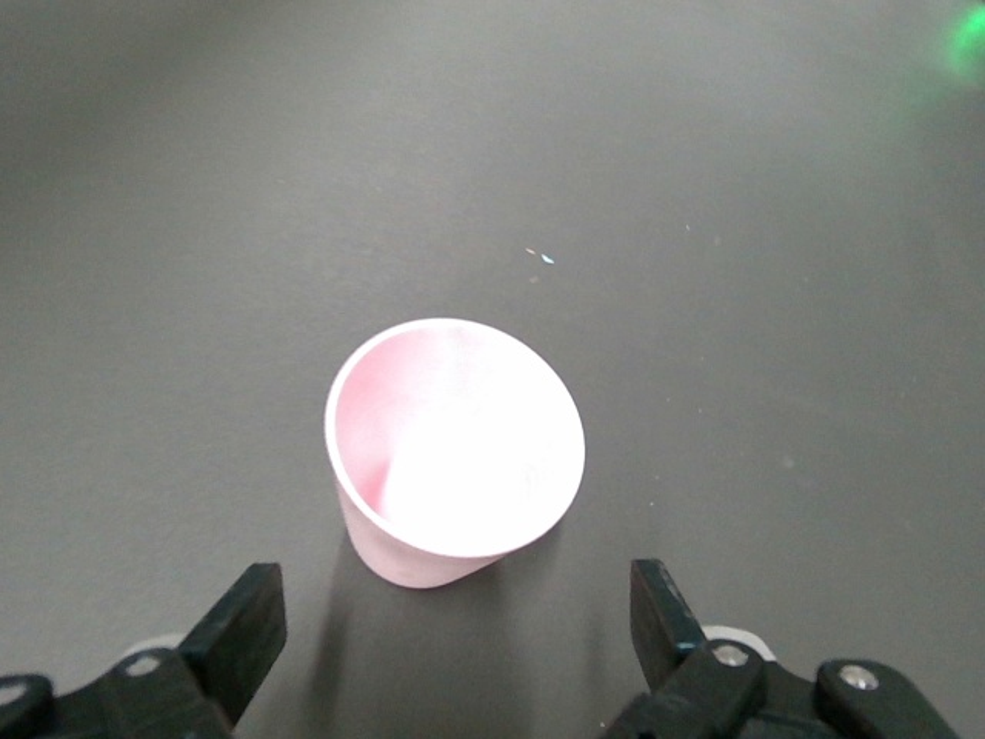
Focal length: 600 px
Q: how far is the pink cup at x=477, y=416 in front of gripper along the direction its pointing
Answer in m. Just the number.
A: 0.064
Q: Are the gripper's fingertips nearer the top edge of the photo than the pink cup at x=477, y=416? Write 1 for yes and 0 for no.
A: 0
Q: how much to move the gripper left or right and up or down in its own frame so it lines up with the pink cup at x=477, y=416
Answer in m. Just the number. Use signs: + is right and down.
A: 0.003, -0.042
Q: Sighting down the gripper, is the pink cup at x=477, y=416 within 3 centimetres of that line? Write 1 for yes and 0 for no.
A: 0
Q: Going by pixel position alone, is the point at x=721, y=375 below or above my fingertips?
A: above
